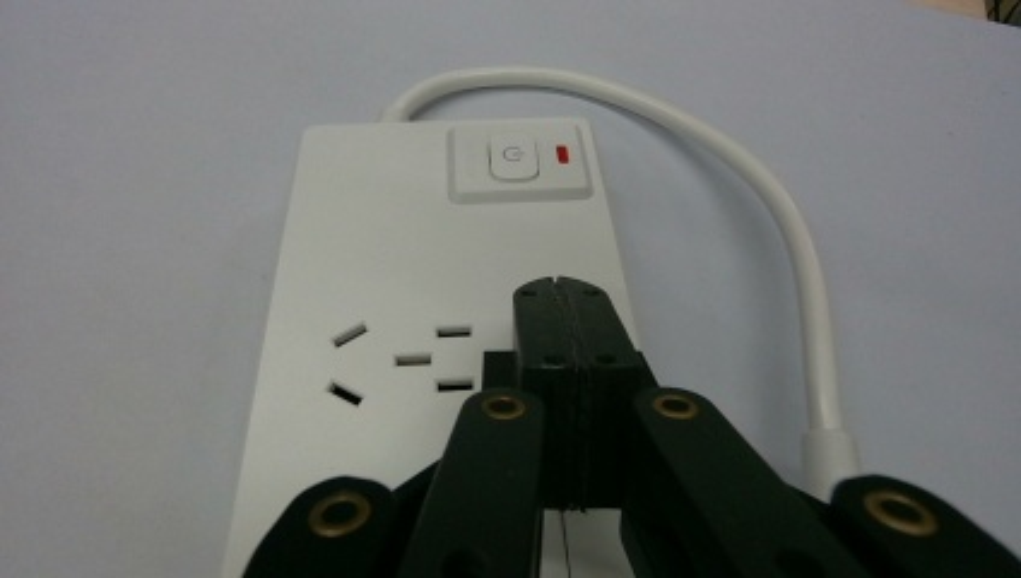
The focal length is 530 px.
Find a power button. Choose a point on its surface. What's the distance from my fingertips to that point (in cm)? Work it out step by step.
Where the fingertips would meet: at (551, 319), depth: about 11.2 cm
Power button: at (511, 145), depth: about 14.9 cm
Ahead = object depth - fingertip depth = 14.9 - 11.2 = 3.7 cm
Right of the fingertips: about -0.8 cm
Down from the fingertips: about -4.7 cm
Straight-line distance = sqrt(ahead^2 + right^2 + down^2) = sqrt(3.7^2 + (-0.8)^2 + (-4.7)^2) = 6.0 cm
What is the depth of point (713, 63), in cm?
21.7
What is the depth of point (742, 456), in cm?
6.1
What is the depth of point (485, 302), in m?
0.125
